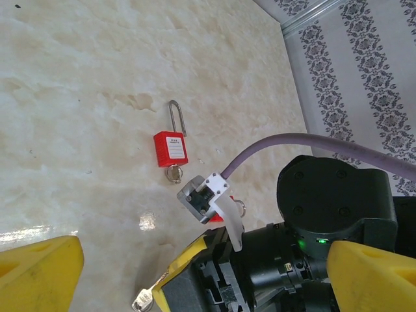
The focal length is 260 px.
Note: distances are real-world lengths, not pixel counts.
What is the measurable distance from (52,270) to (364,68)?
34.81 inches

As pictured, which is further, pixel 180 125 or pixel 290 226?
pixel 180 125

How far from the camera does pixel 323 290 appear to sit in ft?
1.519

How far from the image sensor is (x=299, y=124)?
0.752 m

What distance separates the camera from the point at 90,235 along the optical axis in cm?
26.1

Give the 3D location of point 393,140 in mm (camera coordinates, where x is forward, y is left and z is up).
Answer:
(680, -511, 49)

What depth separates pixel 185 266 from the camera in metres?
0.227

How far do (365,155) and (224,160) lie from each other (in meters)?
0.321

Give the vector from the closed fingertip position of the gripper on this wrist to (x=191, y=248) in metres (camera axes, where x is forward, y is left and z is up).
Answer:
(0.196, 0.014, -0.068)

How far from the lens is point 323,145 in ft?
0.506

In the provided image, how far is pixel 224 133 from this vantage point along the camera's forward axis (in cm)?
47.6

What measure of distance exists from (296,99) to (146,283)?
692mm

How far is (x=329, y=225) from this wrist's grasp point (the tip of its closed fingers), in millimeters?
99

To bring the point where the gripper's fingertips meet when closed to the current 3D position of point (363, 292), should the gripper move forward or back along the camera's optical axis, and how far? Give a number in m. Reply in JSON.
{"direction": "back", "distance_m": 0.018}

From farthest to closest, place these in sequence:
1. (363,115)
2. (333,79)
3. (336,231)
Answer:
(333,79) > (363,115) > (336,231)

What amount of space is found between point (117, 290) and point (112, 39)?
312mm

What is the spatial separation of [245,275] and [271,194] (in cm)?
33.2

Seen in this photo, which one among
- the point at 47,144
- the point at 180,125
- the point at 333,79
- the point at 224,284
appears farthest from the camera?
the point at 333,79

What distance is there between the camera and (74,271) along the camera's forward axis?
90 mm

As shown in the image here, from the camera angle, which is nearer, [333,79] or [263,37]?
[263,37]

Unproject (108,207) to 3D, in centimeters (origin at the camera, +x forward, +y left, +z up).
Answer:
(28.3, 10.6, -5.4)

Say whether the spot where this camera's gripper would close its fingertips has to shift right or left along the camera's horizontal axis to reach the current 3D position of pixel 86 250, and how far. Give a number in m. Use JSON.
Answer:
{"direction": "left", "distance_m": 0.118}

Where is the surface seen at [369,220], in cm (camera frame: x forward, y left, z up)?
(15.0, -9.8, -3.7)

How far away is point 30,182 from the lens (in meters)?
0.236

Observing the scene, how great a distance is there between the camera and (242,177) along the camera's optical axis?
0.478 meters

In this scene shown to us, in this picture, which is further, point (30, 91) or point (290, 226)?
point (30, 91)

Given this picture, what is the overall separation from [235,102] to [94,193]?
13.88 inches
